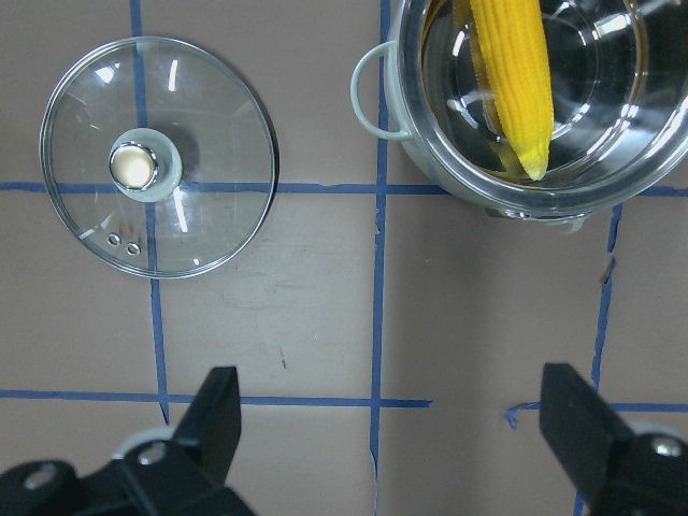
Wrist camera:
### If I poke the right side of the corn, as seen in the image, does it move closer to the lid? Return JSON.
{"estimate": "yes"}

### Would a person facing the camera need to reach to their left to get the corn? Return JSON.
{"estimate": "yes"}

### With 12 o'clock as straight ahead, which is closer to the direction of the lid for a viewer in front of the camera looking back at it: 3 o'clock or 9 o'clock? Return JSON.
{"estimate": "3 o'clock"}

